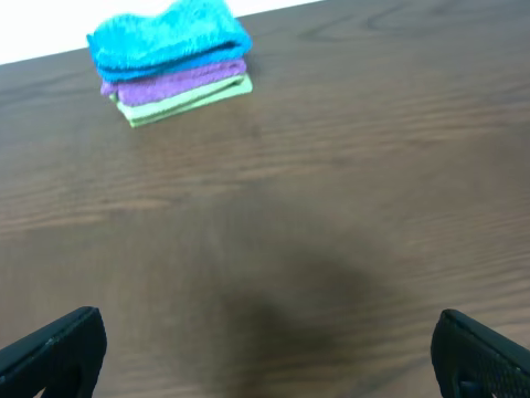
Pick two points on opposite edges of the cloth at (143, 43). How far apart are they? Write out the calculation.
Actual size ≈ 15.4 cm
Edges: (92, 55), (237, 23)
Size in the image = √((237 - 92)² + (55 - 23)²) = 148 px
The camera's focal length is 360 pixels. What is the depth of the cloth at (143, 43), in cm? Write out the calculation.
Depth = focal length × actual size / size in the image = 360 × 15.4 / 148 = 37.5 cm
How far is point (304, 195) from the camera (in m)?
0.331
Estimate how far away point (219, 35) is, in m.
0.371
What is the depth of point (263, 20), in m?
0.551
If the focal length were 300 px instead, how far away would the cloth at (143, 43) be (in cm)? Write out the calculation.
Depth = focal length × actual size / size in the image = 300 × 15.4 / 148 = 31.2 cm
